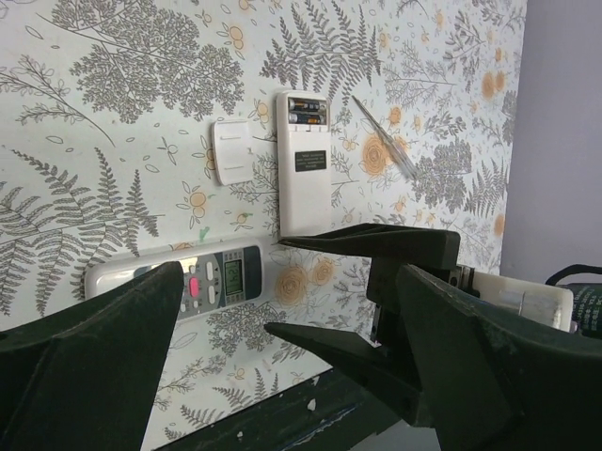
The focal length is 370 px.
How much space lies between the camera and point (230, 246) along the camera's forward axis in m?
0.291

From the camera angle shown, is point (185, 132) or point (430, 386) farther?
point (185, 132)

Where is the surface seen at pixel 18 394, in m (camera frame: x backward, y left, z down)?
(-0.061, 0.046, 0.028)

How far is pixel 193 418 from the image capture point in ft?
1.009

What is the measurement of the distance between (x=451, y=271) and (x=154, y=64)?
0.765 ft

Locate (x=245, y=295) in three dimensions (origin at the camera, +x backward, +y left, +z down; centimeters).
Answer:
(-30.4, 3.9, 5.5)

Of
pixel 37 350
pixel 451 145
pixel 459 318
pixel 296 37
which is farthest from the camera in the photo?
pixel 451 145

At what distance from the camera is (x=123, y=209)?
0.250 m

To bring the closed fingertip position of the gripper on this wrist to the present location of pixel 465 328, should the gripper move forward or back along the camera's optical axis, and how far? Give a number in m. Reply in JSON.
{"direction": "back", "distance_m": 0.056}

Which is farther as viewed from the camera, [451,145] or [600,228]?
[600,228]

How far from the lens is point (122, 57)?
0.777 ft

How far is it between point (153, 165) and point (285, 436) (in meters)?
0.303

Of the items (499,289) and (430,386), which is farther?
(499,289)

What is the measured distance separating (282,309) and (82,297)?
0.174 metres

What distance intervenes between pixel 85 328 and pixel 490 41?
25.08 inches

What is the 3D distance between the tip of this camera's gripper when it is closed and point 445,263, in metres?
0.100

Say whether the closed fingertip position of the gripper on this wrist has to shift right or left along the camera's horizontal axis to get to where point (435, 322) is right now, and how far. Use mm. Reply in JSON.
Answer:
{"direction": "right", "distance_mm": 45}

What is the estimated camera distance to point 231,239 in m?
0.306

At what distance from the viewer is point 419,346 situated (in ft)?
0.418

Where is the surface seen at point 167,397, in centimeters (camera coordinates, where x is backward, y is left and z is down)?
(-29.0, 10.0, 13.4)

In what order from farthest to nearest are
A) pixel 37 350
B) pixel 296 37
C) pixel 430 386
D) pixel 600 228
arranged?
pixel 600 228
pixel 296 37
pixel 430 386
pixel 37 350

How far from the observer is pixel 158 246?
0.269m

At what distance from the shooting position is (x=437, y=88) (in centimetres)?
46.6

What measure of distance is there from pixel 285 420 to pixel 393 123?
0.344 metres

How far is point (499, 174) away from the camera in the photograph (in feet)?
2.017

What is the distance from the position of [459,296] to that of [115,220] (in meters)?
0.221

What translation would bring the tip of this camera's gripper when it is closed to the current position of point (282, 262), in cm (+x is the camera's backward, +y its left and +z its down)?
(-19.6, 0.9, 1.3)
